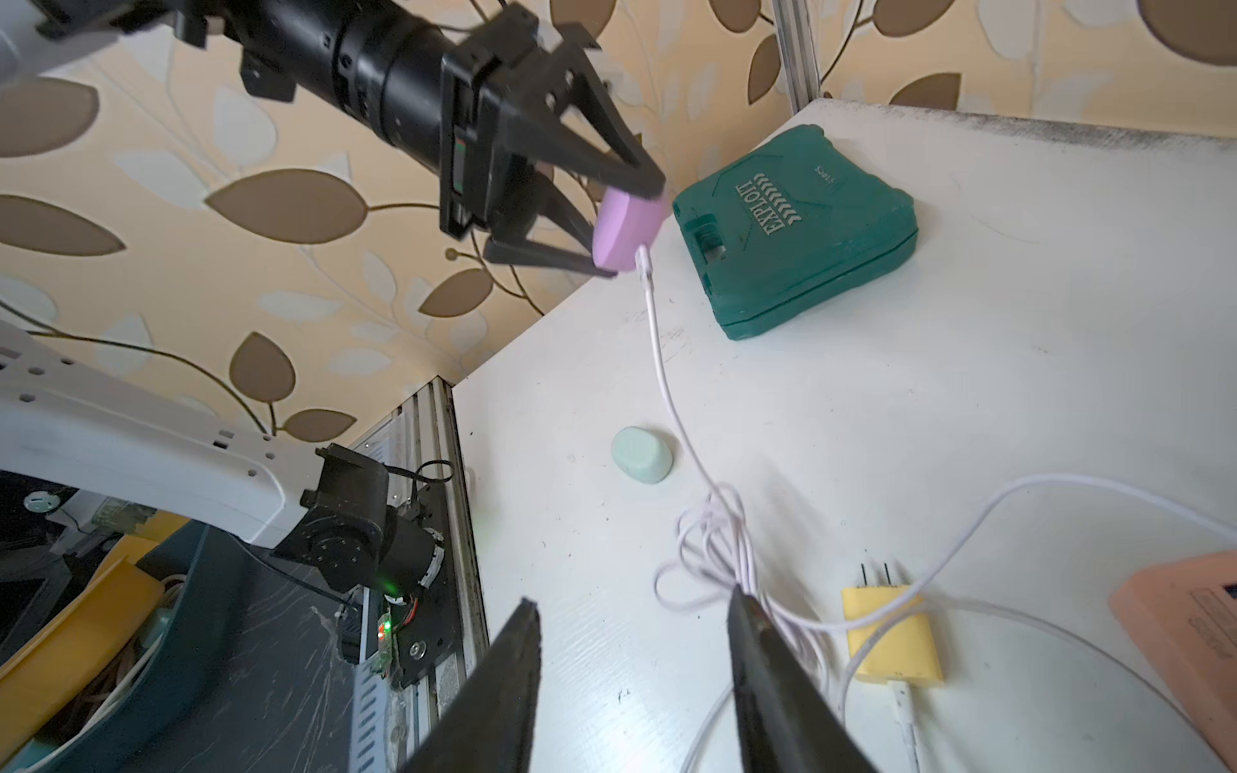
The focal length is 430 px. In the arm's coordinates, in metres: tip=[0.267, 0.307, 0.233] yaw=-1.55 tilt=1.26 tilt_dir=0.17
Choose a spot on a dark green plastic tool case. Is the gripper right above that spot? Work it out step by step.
Dark green plastic tool case: pixel (797, 227)
Where the gripper would land: (807, 748)
Error right in the picture ≈ 0.098 m (as if seen from straight overhead; perspective puts the point's pixel left of the landing spot)
Error up in the picture ≈ 0.360 m
Picture right, in the arm's axes = (cos(yaw), sin(yaw)) = (cos(-1.55), sin(-1.55)) = (0.021, -1.000)
Picture up, in the arm's axes = (-sin(yaw), cos(yaw)) = (1.000, 0.021)
Move = error right × picture right + error up × picture up = 0.098 × (0.021, -1.000) + 0.360 × (1.000, 0.021) = (0.362, -0.090) m
Goal = tip + move = (0.267, 0.307) + (0.362, -0.090) = (0.629, 0.217) m
Length of the move = √(0.362² + (-0.090)²) = 0.373 m
Lined up (within 0.02 m)? 0.373 ≥ 0.02, so no
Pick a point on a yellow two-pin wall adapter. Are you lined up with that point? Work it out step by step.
Yellow two-pin wall adapter: pixel (895, 638)
Where the gripper would land: (807, 748)
Error right in the picture ≈ 0.060 m
Error up in the picture ≈ 0.040 m
Picture right, in the arm's axes = (cos(yaw), sin(yaw)) = (cos(-1.55), sin(-1.55)) = (0.021, -1.000)
Picture up, in the arm's axes = (-sin(yaw), cos(yaw)) = (1.000, 0.021)
Move = error right × picture right + error up × picture up = 0.060 × (0.021, -1.000) + 0.040 × (1.000, 0.021) = (0.041, -0.059) m
Goal = tip + move = (0.267, 0.307) + (0.041, -0.059) = (0.308, 0.248) m
Length of the move = √(0.041² + (-0.059)²) = 0.072 m
Lined up (within 0.02 m)? 0.072 ≥ 0.02, so no
